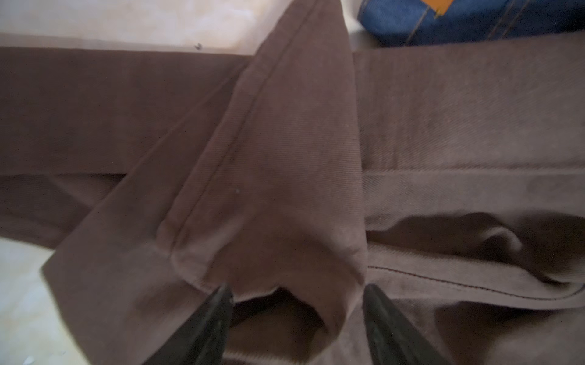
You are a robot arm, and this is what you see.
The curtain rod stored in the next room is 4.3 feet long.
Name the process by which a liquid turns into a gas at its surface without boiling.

The process is called evaporation.

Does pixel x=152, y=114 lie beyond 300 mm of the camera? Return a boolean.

false

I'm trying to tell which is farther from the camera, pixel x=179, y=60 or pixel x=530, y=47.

When pixel x=179, y=60 and pixel x=530, y=47 are compared by camera distance, the farther is pixel x=179, y=60.

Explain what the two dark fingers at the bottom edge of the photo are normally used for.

They are normally used for gripping and picking things up.

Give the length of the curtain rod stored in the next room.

4.3 feet

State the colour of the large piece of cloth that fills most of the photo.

The large piece of cloth is brown.

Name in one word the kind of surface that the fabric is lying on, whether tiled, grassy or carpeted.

Tiled

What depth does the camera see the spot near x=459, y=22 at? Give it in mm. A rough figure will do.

The spot near x=459, y=22 sits 135 mm from the camera.

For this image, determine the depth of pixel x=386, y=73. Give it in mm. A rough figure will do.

Pixel x=386, y=73 has a depth from the camera of 120 mm.

